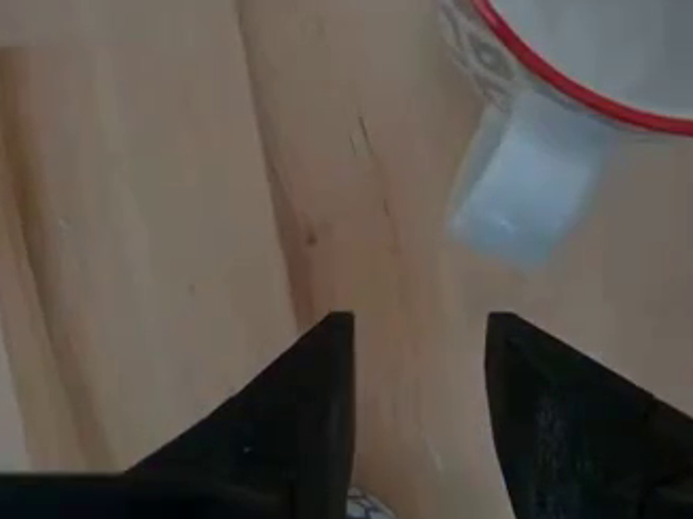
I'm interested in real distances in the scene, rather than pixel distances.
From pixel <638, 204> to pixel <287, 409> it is 16 centimeters.
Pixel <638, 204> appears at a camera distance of 20 centimeters.
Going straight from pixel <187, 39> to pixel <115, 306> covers 8 centimeters.
